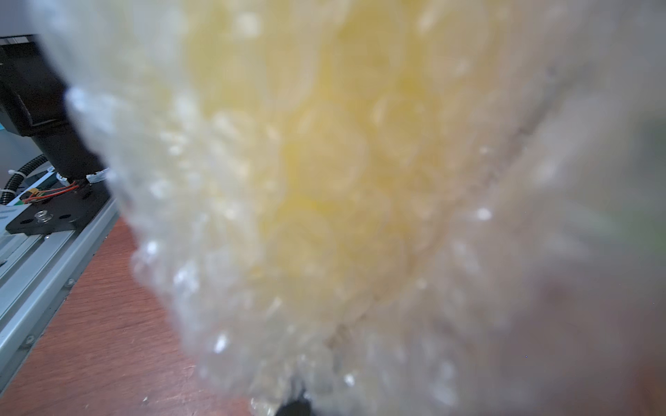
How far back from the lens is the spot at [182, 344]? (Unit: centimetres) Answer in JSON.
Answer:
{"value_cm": 15.0}
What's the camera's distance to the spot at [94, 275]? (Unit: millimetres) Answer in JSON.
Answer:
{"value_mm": 194}
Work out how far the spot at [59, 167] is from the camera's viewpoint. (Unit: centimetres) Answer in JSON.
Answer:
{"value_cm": 28.7}
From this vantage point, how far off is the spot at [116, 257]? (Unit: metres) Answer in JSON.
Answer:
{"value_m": 0.206}
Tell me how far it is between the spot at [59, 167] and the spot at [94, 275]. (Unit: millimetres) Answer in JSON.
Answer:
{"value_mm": 191}
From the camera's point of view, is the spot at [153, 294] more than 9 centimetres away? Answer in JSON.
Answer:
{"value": true}
